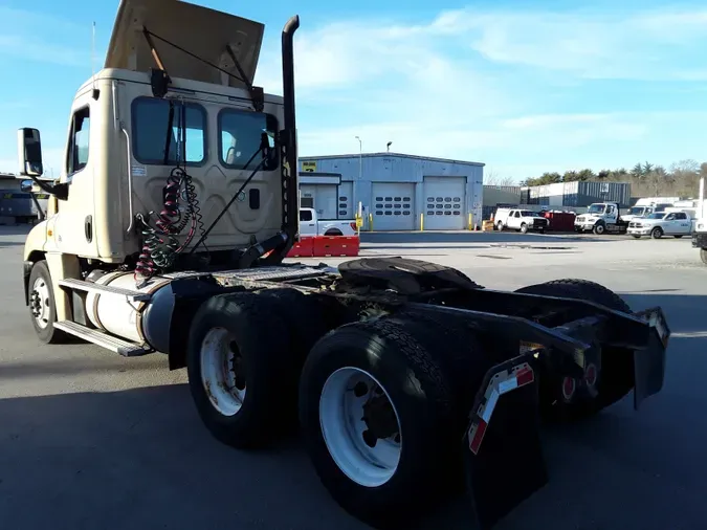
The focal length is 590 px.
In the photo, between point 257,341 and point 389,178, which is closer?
point 257,341

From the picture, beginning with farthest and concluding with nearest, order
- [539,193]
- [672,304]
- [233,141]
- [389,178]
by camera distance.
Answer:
1. [539,193]
2. [389,178]
3. [672,304]
4. [233,141]

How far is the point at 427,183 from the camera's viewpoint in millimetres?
47625

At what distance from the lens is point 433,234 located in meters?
39.9

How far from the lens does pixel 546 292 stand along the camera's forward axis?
470cm

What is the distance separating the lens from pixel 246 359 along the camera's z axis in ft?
12.9

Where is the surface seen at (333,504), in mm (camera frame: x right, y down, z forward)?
(-116, 1397, 3426)

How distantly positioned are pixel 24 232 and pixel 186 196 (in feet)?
115

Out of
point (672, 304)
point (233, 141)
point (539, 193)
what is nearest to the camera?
point (233, 141)

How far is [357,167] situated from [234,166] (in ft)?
128

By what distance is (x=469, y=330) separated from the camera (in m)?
3.41

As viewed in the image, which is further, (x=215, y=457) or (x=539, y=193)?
(x=539, y=193)

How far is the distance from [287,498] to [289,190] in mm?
3992

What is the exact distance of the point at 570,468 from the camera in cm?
391

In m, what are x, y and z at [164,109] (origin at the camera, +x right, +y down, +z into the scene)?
(-1.94, -1.60, 6.05)

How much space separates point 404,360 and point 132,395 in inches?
135

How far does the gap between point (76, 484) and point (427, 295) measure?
8.64ft

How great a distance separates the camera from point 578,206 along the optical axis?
2425 inches

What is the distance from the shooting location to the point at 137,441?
434 cm

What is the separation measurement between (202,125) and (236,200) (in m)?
0.88

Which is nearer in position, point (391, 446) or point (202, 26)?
point (391, 446)

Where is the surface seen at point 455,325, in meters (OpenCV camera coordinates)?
(0.59, 0.35, 3.41)

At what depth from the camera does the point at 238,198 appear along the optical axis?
21.5ft
